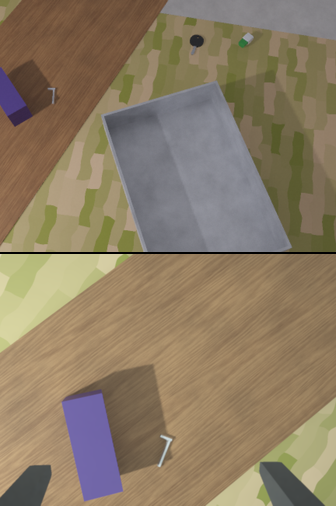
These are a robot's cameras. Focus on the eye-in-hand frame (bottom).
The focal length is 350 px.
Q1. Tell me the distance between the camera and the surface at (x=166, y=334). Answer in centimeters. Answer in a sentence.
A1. The surface at (x=166, y=334) has a depth from the camera of 36.3 cm.

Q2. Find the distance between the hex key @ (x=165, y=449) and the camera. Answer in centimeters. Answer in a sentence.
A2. The distance from the camera to the hex key @ (x=165, y=449) is 36.6 cm.

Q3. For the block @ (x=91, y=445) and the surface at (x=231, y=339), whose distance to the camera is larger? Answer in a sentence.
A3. Between the block @ (x=91, y=445) and the surface at (x=231, y=339), the one lying at greater depth is the surface at (x=231, y=339).

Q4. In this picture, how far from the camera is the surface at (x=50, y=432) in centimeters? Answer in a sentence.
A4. The range from the camera to the surface at (x=50, y=432) is 34.5 cm.

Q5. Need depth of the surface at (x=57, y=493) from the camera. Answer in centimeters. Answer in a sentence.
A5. The estimated depth of the surface at (x=57, y=493) from the camera is 35.0 cm.

